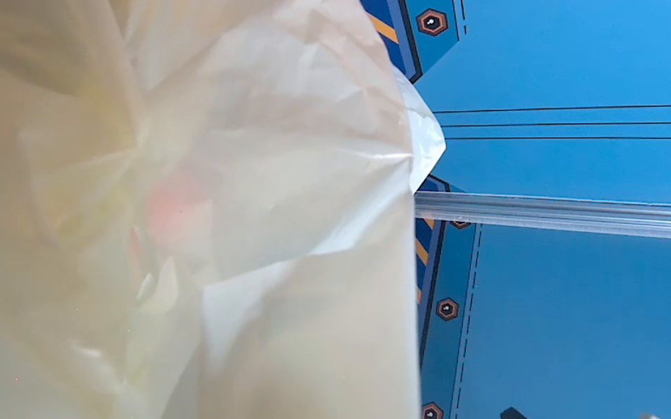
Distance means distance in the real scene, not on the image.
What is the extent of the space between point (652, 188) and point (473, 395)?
47.0 centimetres

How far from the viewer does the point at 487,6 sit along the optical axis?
65.9cm

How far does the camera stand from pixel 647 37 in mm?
640

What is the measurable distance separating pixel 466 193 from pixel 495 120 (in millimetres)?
234

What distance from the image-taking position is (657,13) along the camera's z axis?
0.610m

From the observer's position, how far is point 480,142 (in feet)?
2.949

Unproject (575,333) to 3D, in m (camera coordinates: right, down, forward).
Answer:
(0.432, 0.211, 0.887)

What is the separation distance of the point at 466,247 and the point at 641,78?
1.463 ft

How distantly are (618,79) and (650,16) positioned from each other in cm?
10.6

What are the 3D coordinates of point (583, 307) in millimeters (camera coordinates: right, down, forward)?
(454, 169, 903)

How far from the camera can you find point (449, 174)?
1005mm

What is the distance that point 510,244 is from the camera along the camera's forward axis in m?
1.004

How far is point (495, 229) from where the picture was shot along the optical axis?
1.029 m

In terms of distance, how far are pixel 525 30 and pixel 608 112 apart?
0.201 metres

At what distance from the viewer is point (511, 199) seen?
1.010 metres

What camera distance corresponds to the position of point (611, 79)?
710 millimetres

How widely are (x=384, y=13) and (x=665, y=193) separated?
592 mm

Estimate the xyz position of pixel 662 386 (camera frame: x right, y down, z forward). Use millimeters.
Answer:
(533, 272, 809)
